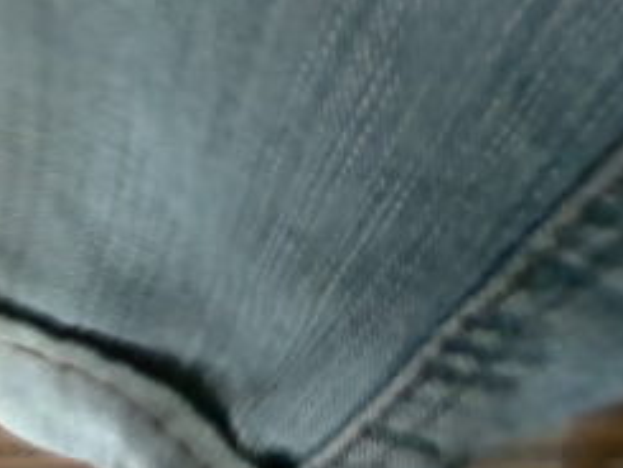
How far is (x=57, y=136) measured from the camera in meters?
0.086

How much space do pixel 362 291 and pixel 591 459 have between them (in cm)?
3.4

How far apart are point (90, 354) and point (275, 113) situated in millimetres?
54

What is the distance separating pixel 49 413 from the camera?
0.128 m

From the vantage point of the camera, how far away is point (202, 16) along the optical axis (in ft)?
0.233

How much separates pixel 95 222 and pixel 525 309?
0.157 ft

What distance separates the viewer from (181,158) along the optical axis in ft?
0.272

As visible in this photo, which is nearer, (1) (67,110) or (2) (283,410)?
(1) (67,110)

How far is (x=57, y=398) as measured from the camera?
0.124 m

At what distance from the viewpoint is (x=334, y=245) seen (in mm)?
85

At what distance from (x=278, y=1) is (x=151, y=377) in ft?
0.202

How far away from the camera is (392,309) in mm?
89

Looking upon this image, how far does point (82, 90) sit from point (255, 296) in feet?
0.098

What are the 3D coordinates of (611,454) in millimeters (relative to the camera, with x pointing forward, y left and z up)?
(94, -33, -25)

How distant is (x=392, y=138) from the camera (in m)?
0.074

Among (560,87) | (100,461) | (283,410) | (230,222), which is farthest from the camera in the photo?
(100,461)

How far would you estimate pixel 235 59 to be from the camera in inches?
2.87

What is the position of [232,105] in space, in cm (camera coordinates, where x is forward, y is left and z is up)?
(7.7, 0.7, 1.2)

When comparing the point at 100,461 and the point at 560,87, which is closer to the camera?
the point at 560,87

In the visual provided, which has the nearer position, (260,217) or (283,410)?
(260,217)

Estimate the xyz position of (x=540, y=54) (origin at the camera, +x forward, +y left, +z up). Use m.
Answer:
(0.065, -0.017, 0.014)

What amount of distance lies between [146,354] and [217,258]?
2.4 centimetres

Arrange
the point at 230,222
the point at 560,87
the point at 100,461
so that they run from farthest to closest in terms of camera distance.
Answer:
the point at 100,461, the point at 230,222, the point at 560,87
